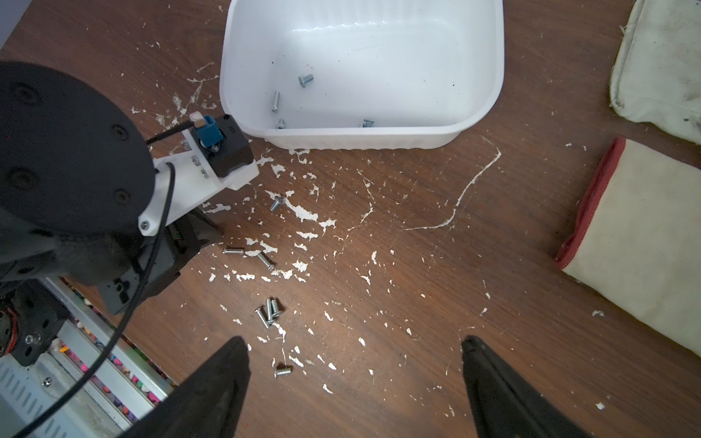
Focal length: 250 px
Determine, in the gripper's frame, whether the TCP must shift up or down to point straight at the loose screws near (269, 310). down
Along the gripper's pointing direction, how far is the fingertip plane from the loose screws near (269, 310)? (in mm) 123
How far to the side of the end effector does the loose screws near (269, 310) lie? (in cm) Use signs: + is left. 8.8
